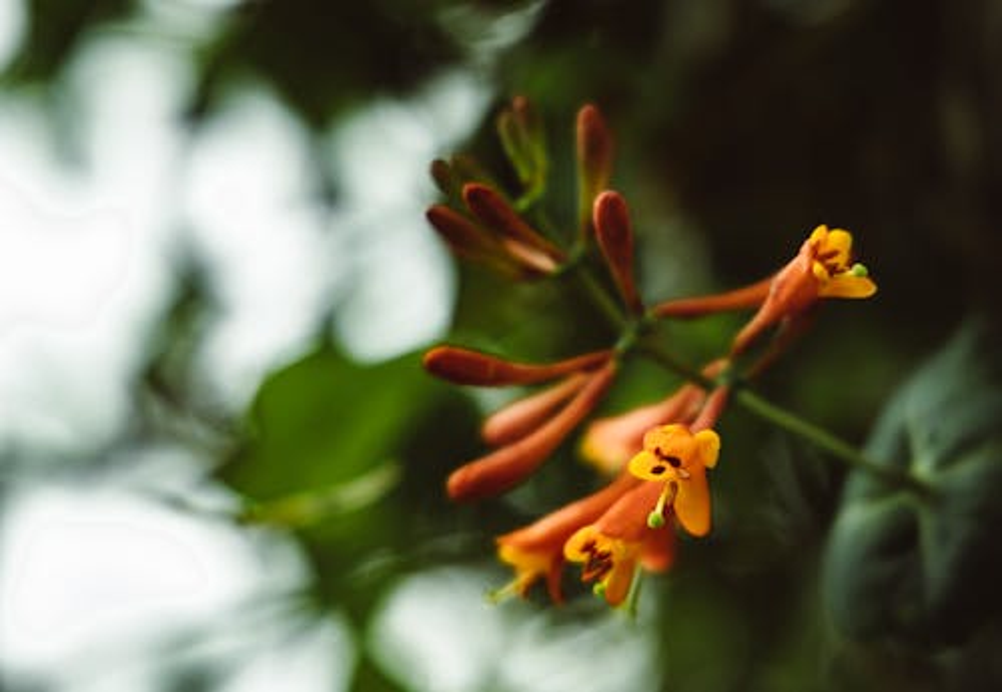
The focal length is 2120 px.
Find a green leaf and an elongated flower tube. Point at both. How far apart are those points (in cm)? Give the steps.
Green leaf: pixel (329, 428), depth ≈ 46.8 cm
Elongated flower tube: pixel (502, 368), depth ≈ 37.3 cm
Gap in the image plane ≈ 4.1 cm
Depth gap = 46.8 − 37.3 = 9.5 cm
Total distance = √(gap in the image plane² + depth gap²) = √(4.1² + 9.5²) = 10.3 cm
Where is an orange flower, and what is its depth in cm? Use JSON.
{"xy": [528, 446], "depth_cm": 38.1}
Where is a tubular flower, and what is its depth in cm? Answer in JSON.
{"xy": [522, 416], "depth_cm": 39.1}
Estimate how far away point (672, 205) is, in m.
0.55
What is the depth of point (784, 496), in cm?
50.4
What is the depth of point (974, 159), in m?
0.48
